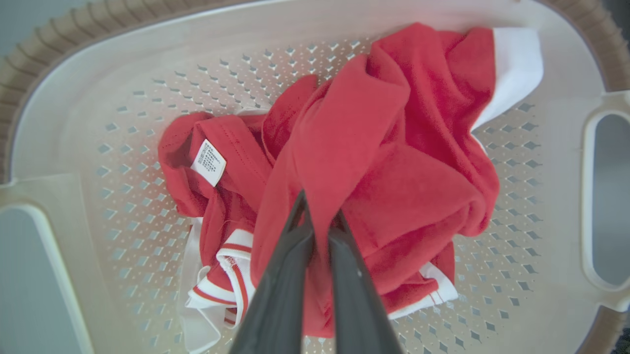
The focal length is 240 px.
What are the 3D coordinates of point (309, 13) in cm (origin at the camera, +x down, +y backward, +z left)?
(-7.8, -10.5, 0.3)

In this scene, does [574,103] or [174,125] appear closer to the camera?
[574,103]

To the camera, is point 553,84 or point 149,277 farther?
point 149,277

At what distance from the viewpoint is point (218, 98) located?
17.1 cm

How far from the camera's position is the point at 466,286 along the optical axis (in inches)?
7.67

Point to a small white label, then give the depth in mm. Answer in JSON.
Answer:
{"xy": [209, 162], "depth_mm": 188}

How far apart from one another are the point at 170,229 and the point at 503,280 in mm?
268

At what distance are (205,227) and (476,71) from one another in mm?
214

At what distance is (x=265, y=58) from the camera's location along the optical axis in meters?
0.135

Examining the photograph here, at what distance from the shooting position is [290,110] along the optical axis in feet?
0.585

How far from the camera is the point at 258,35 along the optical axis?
111mm

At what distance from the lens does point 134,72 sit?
10.8cm

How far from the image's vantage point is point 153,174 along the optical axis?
0.175m

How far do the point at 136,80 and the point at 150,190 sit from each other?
0.089 metres

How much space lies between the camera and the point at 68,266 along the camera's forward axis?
11.0 centimetres

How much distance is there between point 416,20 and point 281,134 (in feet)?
0.361

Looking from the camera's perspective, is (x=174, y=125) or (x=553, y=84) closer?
(x=553, y=84)

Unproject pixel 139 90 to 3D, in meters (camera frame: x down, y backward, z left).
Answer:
(-0.052, -0.123, 0.095)
